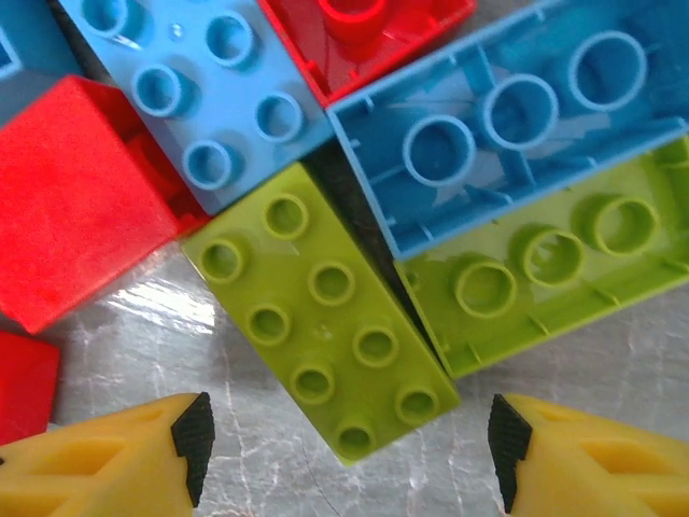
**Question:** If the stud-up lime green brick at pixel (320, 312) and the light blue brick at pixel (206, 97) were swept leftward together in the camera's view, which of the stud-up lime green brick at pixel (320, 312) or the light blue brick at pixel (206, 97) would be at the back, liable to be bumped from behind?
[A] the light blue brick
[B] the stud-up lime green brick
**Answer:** [B]

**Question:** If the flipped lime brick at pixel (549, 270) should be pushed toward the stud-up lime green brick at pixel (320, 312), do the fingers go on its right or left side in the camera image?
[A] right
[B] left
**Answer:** [A]

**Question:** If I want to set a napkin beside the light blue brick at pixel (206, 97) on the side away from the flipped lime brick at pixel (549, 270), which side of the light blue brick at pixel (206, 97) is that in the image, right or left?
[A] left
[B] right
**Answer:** [A]

